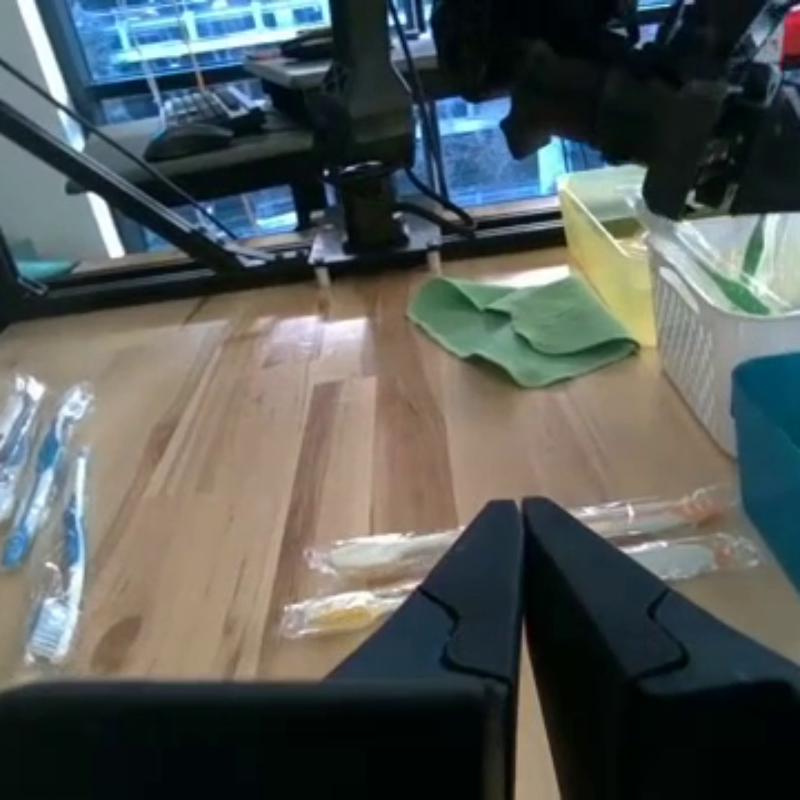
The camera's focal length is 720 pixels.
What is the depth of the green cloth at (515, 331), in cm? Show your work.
Physical size ≈ 14.7 cm
Opposite edges: (428, 333), (625, 330)
Size in the image = sqrt((625 - 428)^2 + (333 - 330)^2) = 197 px
Depth = focal length * physical size / size in the image = 720 * 14.7 / 197 = 53.7 cm
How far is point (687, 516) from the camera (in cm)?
33.6
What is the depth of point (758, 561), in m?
0.306
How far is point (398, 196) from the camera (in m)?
0.704
